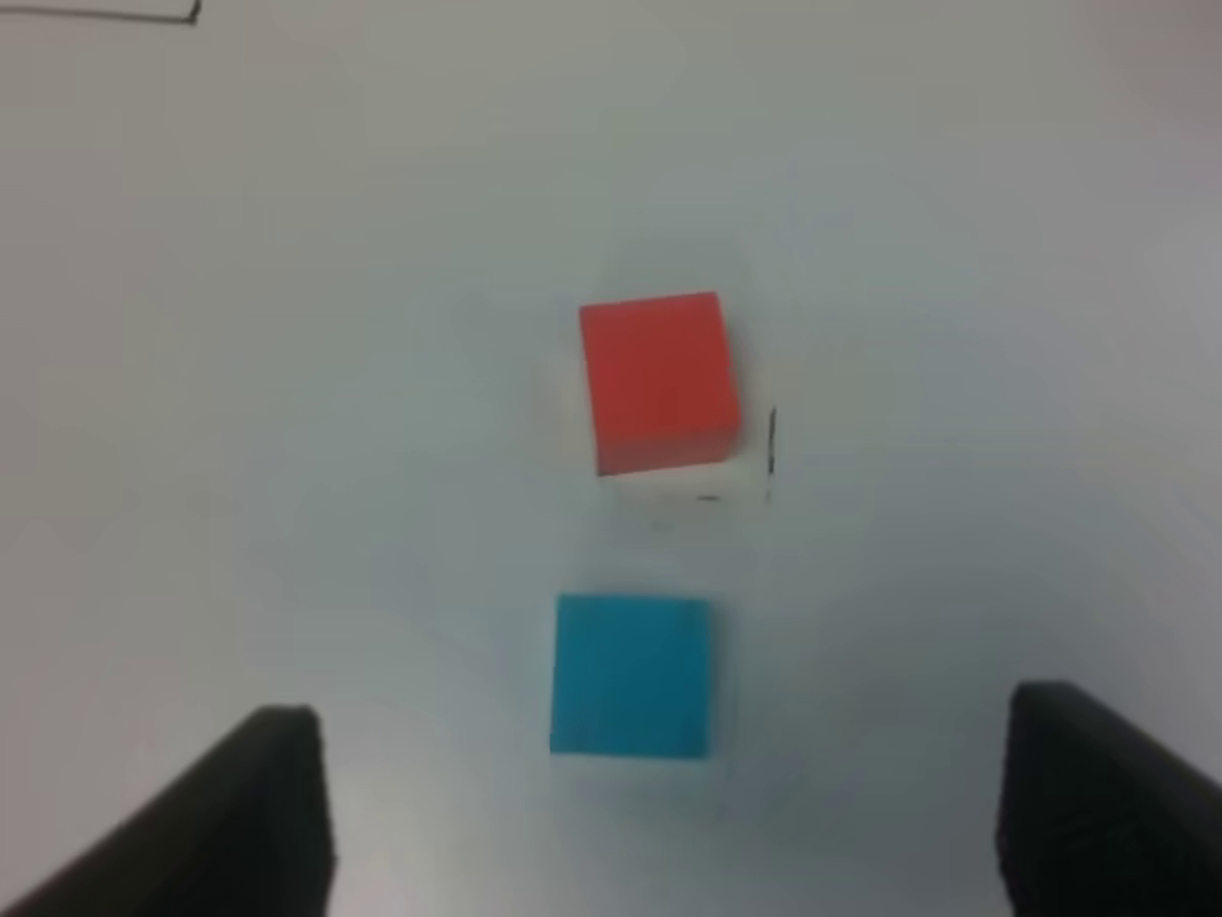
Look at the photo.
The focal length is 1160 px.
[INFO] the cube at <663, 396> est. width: 3.9 cm
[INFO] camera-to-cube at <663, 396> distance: 31.5 cm
